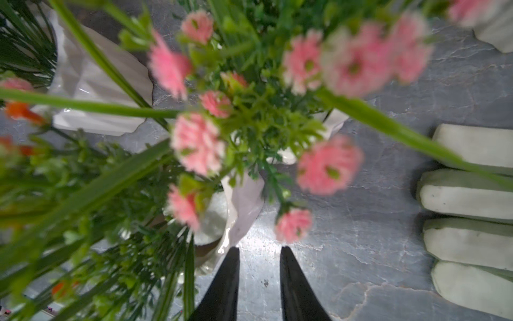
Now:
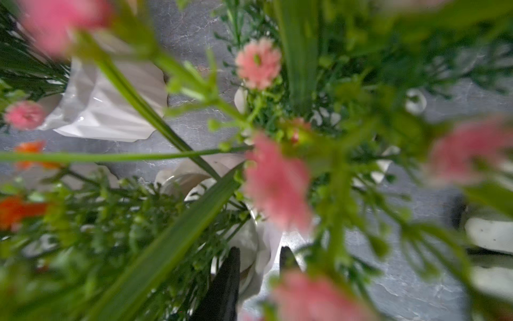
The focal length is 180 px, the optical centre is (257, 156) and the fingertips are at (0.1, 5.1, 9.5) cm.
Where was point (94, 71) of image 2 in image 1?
[80, 64]
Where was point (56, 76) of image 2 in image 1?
[44, 70]
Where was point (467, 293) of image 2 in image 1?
[426, 256]
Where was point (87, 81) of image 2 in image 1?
[72, 73]
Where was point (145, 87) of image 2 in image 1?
[129, 80]
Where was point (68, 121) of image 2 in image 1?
[55, 111]
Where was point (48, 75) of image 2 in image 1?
[36, 69]
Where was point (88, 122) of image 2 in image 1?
[74, 113]
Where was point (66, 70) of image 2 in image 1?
[52, 65]
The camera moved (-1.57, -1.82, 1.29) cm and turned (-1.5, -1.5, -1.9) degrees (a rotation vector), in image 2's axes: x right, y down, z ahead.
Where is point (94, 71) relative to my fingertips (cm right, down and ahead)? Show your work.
In image 1: (80, 64)
Lens distortion: small
Without the rotation = (80, 64) rotated by (1.5, 1.5, 1.9) degrees = (90, 55)
Parallax in y = 55 - 71 = -16 px
Pixels from centre = 55 - 156 = -101 px
Depth = (focal length · move down - pixels from centre · move ahead) / parallax = (180 · (-1.82) - (-101) · 1.29) / (-16) = (-327.6 - (-130.29)) / (-16) = -197.31 / (-16) = 12.3 cm
Right of the camera ≈ -11.2 cm
Down from the camera ≈ -5.4 cm
Offset = (right, down, depth) - fingertips = (-11.2, -5.4, 12.3) - (0.1, 5.1, 9.5) = (-11.3, -10.5, 2.8) cm
Would closing now pinch that exact spot? no
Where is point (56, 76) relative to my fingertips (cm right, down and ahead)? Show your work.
In image 1: (44, 70)
Lens distortion: small
Without the rotation = (44, 70) rotated by (1.5, 1.5, 1.9) degrees = (55, 60)
Parallax in y = 60 - 76 = -16 px
Pixels from centre = 60 - 156 = -96 px
Depth = (focal length · move down - pixels from centre · move ahead) / parallax = (180 · (-1.82) - (-96) · 1.29) / (-16) = (-327.6 - (-123.84)) / (-16) = -203.76 / (-16) = 12.7 cm
Right of the camera ≈ -14.3 cm
Down from the camera ≈ -5.3 cm
Offset = (right, down, depth) - fingertips = (-14.3, -5.3, 12.7) - (0.1, 5.1, 9.5) = (-14.4, -10.4, 3.2) cm
Would closing now pinch that exact spot? no
